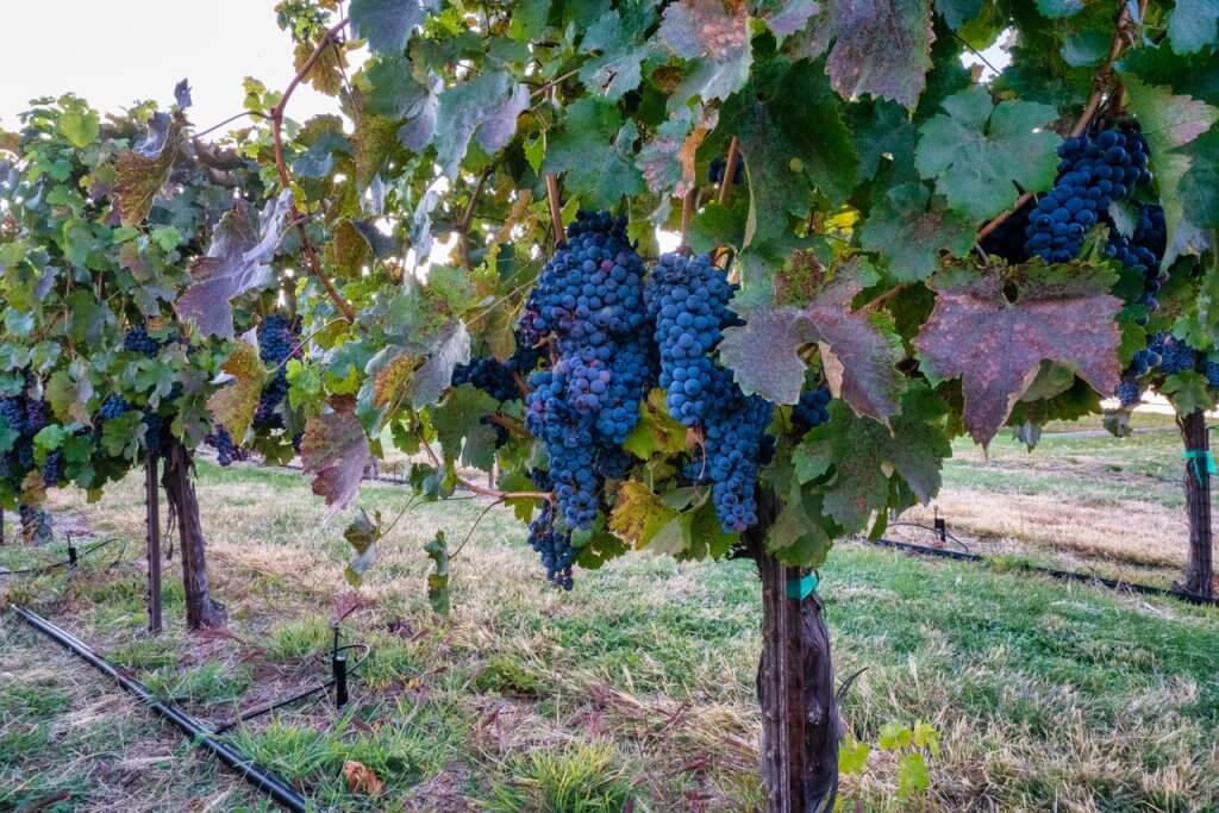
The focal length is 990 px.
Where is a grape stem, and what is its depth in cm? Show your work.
Position in the image: (283, 166)
Edge pixels: (326, 30), (351, 321)
Span in the image = √((351 − 326)² + (321 − 30)²) = 292 px
True span ≈ 23.3 cm
Distance from the camera = focal length × true span / span in the image = 990 × 23.3 / 292 = 79.0 cm
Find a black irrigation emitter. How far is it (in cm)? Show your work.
Position in the image: (318, 689)
Edge pixels: (214, 732), (370, 650)
Span in the image = √((370 − 214)² + (732 − 650)²) = 176 px
True span ≈ 36.5 cm
Distance from the camera = focal length × true span / span in the image = 990 × 36.5 / 176 = 205.3 cm
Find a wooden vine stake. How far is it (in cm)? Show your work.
Position in the image: (152, 542)
Edge pixels: (150, 454), (156, 633)
Span in the image = √((156 − 150)² + (633 − 454)²) = 179 px
True span ≈ 46.0 cm
Distance from the camera = focal length × true span / span in the image = 990 × 46.0 / 179 = 254.4 cm
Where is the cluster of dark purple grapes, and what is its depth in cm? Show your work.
Position in the image: (587, 357)
Edge pixels: (574, 527), (599, 213)
Span in the image = √((599 − 574)² + (527 − 213)²) = 315 px
True span ≈ 25.1 cm
Distance from the camera = focal length × true span / span in the image = 990 × 25.1 / 315 = 78.9 cm
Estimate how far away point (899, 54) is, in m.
0.619
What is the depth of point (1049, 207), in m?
0.667
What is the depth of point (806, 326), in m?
0.649
